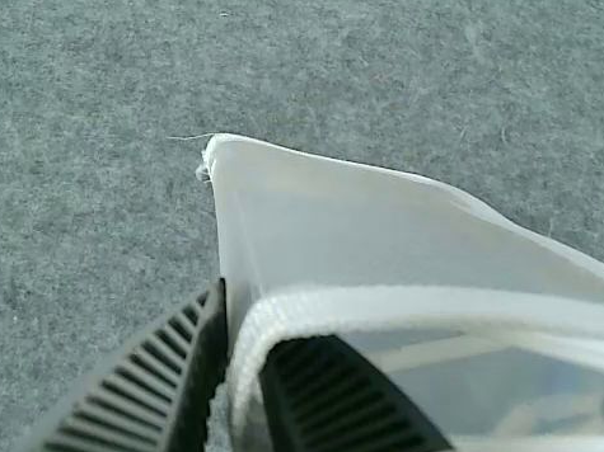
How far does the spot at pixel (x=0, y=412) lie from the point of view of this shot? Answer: 10.9 inches.
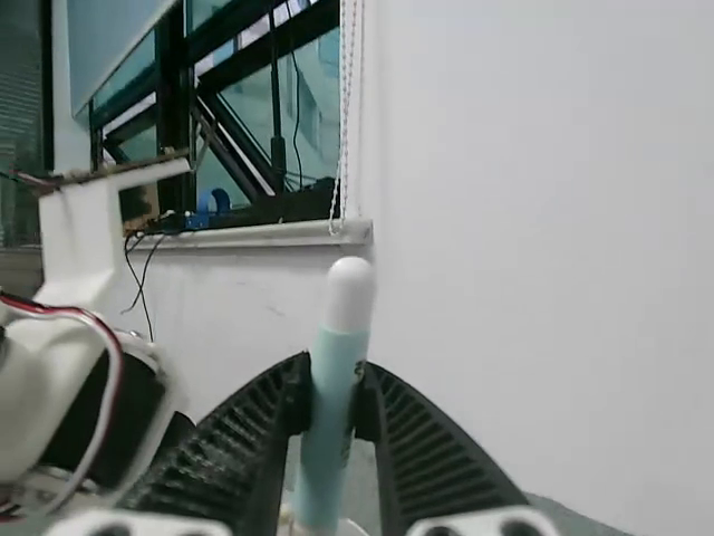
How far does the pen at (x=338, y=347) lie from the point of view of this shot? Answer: 4.7 inches.
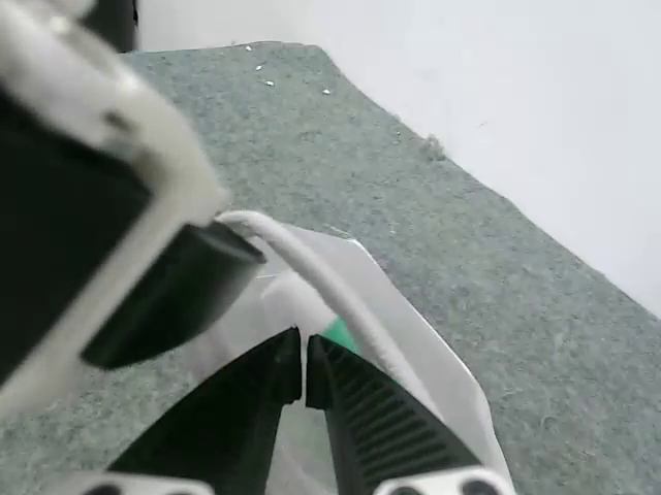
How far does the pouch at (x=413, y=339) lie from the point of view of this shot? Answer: 10.1 inches.
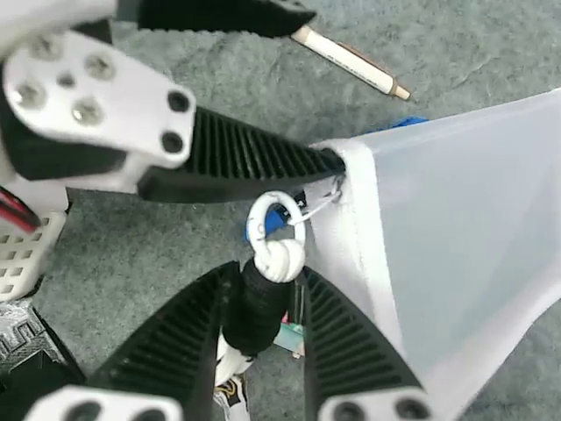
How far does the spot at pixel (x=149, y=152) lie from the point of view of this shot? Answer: 3.9 inches.
